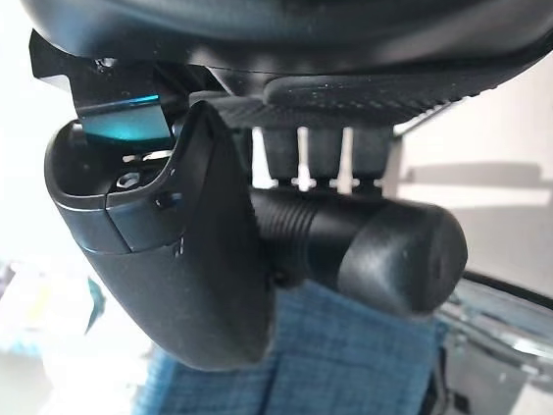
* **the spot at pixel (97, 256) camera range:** 67 millimeters
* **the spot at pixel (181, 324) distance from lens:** 79 millimeters
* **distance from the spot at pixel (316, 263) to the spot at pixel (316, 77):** 53 millimeters
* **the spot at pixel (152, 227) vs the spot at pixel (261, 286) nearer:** the spot at pixel (152, 227)
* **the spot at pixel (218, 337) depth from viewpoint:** 82 millimeters
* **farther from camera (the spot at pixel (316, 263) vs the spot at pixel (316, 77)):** the spot at pixel (316, 263)
